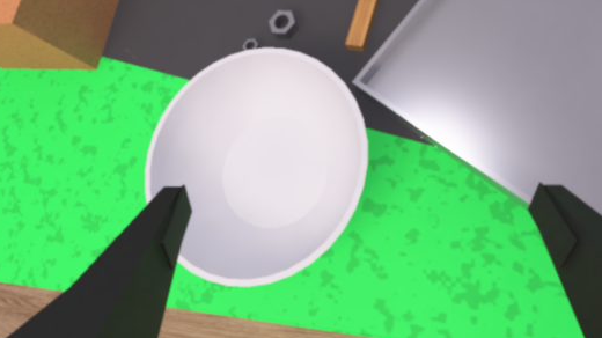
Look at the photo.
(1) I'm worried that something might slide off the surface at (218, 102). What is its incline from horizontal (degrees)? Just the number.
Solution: 53
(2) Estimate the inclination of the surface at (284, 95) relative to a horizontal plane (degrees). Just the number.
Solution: 42
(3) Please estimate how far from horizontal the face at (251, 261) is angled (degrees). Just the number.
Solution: 53
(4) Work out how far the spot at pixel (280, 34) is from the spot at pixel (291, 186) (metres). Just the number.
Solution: 0.099
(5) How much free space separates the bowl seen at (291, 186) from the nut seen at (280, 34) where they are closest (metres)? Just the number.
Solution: 0.034
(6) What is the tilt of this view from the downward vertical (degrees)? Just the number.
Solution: 23
